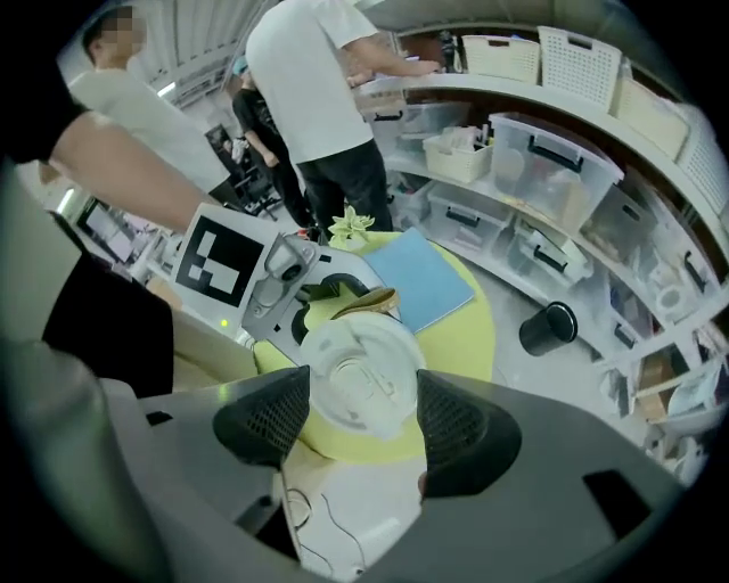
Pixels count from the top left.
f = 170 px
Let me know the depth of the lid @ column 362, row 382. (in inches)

approx. 4.2 inches

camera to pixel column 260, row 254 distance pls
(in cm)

approx. 11.1 centimeters

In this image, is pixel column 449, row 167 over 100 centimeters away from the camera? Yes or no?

no

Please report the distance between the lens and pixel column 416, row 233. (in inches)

approx. 15.1 inches

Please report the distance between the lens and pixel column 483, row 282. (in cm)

approx. 99.0 centimeters

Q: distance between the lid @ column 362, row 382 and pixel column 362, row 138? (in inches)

approx. 27.0 inches

